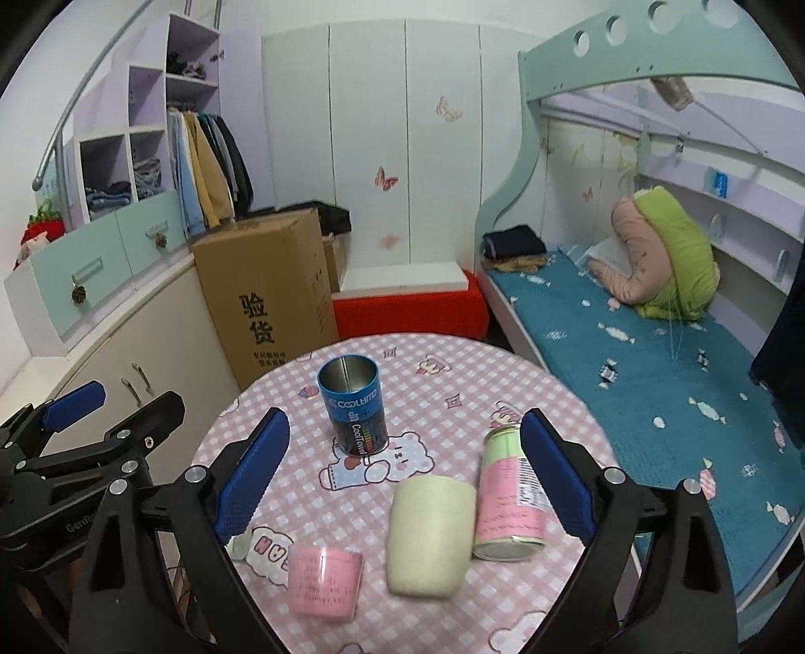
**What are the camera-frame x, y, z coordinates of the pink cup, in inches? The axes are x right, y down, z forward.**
[-2.5, 7.9, 7.3]

